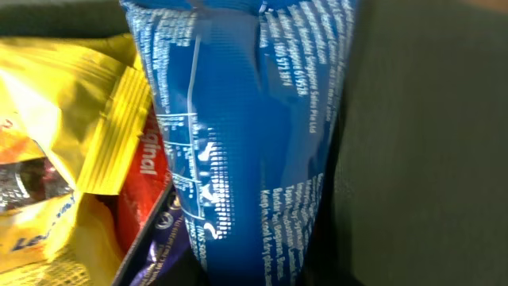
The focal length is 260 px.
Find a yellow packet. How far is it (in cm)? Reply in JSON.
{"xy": [76, 91], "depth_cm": 8.6}
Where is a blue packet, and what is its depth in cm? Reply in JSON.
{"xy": [244, 58], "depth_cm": 5.5}
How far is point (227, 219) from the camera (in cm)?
6.1
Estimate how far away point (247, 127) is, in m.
0.06
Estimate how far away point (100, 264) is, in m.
0.10
